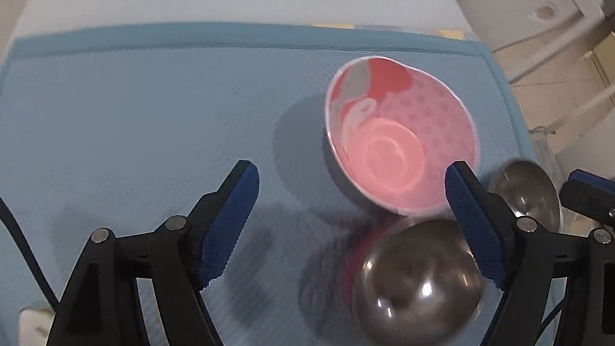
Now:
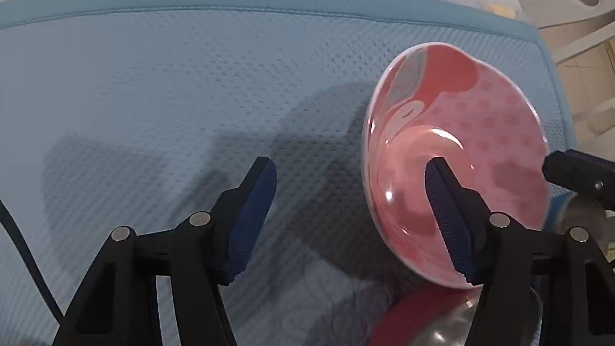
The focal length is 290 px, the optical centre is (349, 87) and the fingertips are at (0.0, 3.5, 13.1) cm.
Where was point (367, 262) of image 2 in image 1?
[343, 215]
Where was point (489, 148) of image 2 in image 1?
[432, 131]
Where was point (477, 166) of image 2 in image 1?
[425, 146]
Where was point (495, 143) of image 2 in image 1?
[436, 128]
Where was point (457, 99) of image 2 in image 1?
[401, 97]
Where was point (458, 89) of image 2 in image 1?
[399, 89]
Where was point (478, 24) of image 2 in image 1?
[428, 46]
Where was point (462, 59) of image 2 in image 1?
[397, 66]
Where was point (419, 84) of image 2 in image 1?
[368, 86]
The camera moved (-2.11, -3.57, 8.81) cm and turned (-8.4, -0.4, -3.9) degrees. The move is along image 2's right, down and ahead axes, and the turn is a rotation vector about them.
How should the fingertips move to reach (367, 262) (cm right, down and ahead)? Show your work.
In image 1: (343, 215)
Lens distortion: too large to triangulate
Depth by eye ≈ 16.2 cm
Right of the camera ≈ 1.2 cm
Down from the camera ≈ 11.2 cm
Offset = (right, down, depth) - fingertips = (1.2, 11.2, 16.2) - (0.0, 3.5, 13.1) = (1.2, 7.7, 3.1) cm
Between the fingers? no
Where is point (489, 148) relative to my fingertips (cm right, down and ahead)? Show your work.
In image 1: (432, 131)
Lens distortion: too large to triangulate
Depth by eye ≈ 19.5 cm
Right of the camera ≈ 10.5 cm
Down from the camera ≈ 4.5 cm
Offset = (right, down, depth) - fingertips = (10.5, 4.5, 19.5) - (0.0, 3.5, 13.1) = (10.5, 1.0, 6.4) cm
Between the fingers? no
